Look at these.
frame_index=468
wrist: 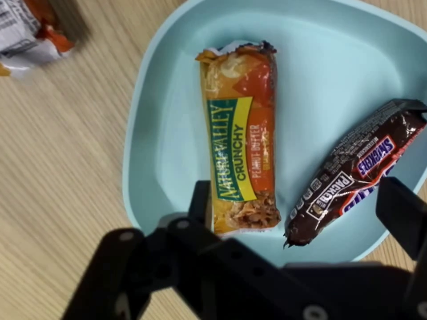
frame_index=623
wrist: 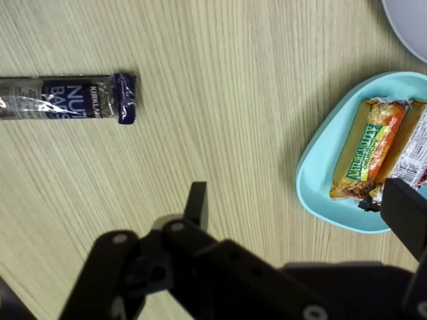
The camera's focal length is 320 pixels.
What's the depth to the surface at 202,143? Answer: 340 mm.
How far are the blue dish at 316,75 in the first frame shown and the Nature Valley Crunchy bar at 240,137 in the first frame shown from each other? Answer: 64 mm.
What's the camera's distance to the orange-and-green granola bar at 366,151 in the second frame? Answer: 328 mm.
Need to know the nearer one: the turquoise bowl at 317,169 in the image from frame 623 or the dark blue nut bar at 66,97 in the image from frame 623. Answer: The dark blue nut bar.
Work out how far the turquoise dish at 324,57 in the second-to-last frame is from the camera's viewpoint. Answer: 192 mm.
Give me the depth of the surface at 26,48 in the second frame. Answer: 278 mm.
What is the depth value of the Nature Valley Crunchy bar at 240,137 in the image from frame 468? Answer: 182 mm.
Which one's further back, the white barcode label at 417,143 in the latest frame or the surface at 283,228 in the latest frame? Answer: The surface at 283,228 in the latest frame.
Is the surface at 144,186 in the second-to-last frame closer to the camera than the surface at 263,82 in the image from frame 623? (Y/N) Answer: Y.
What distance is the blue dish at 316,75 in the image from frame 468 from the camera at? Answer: 197 mm.
